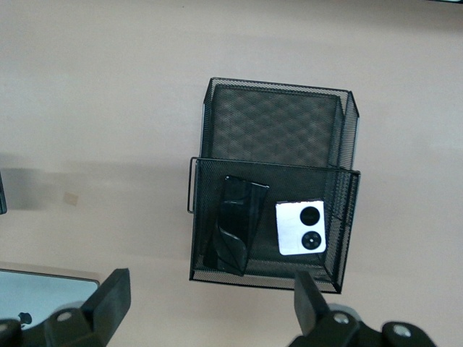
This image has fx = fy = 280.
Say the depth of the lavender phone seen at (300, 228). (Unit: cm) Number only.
44.3
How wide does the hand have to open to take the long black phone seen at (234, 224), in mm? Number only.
67
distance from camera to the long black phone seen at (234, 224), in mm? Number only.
448
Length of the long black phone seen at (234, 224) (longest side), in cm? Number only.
15.3
